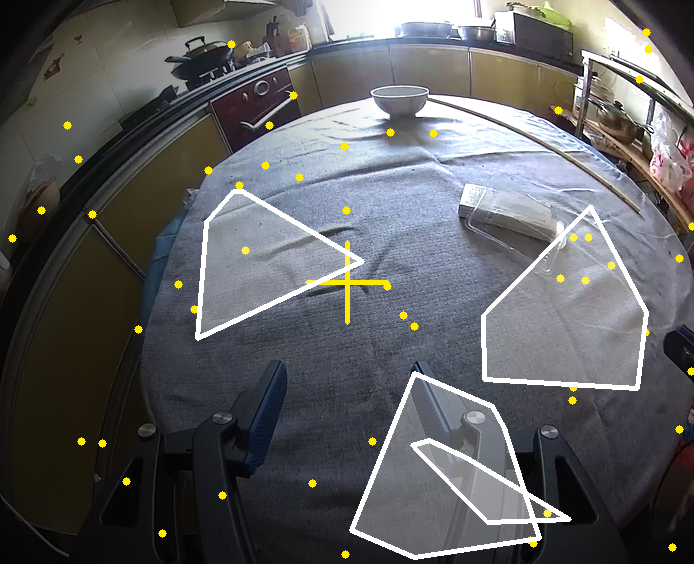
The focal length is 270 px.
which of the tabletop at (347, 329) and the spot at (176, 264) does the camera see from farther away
The spot at (176, 264)

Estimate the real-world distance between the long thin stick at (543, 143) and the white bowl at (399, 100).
About 11.2 inches

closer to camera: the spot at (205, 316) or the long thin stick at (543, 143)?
The spot at (205, 316)

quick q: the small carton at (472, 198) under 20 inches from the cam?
Yes

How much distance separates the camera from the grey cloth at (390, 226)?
About 10.2 inches

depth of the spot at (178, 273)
About 11.1 inches

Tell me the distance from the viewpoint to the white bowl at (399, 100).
About 15.2 inches

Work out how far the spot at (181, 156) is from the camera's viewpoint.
About 17.5 inches

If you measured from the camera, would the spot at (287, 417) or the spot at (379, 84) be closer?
The spot at (287, 417)

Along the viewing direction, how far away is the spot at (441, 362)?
About 6.9 inches

